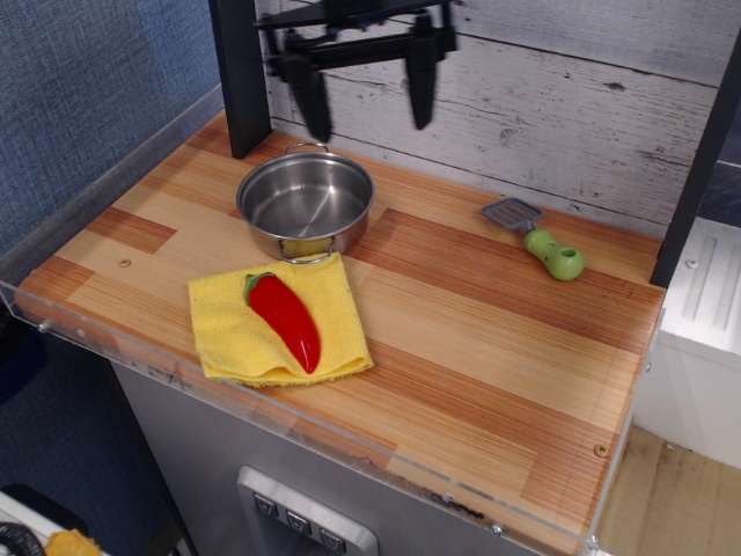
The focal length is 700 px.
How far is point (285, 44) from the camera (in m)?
0.366
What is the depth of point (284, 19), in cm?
36.3
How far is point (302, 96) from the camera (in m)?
0.374
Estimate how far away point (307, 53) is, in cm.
36.9
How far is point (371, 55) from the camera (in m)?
0.368
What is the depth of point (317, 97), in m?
0.375
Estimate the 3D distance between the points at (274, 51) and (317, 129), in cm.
4.6
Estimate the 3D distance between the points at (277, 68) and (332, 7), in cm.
4.7
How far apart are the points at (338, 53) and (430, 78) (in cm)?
5.0
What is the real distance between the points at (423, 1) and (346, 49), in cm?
4.6
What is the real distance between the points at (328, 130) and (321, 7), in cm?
6.5
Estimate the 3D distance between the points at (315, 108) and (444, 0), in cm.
8.6
